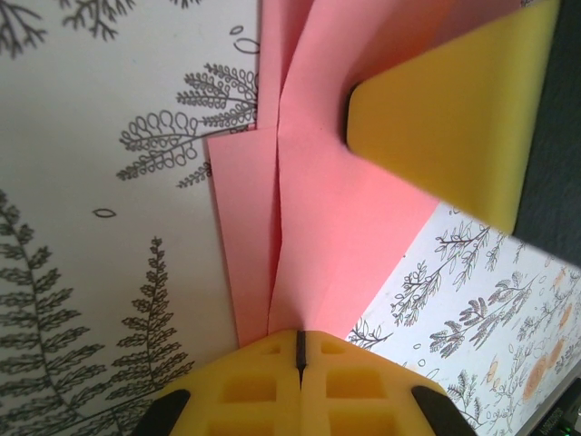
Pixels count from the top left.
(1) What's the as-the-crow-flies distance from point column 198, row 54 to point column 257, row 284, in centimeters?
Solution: roughly 4.9 cm
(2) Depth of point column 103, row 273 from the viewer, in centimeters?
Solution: Around 6.1 cm.
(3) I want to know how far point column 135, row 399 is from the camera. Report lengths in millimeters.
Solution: It's 71 mm away.
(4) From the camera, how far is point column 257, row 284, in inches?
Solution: 3.2 in or so.
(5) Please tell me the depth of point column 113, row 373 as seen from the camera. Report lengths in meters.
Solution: 0.067 m or so.
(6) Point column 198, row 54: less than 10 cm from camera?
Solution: yes
